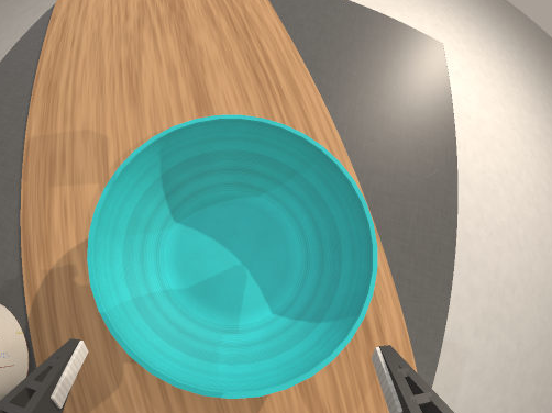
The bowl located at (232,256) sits 19.0 centimeters from the camera.
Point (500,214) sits 127.0 centimeters from the camera.
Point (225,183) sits 20.3 centimeters from the camera.
